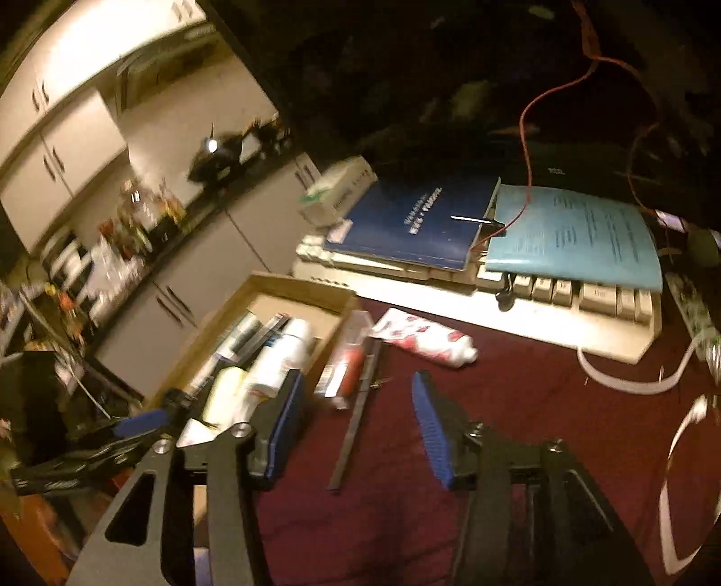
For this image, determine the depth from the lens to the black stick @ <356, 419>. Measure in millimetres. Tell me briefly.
204mm from the camera.
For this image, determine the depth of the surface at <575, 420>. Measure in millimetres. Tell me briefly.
135mm from the camera.
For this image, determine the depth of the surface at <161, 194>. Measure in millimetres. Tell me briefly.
963mm from the camera.
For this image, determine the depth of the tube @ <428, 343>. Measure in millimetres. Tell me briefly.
214mm from the camera.
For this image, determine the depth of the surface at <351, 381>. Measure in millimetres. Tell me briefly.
224mm from the camera.
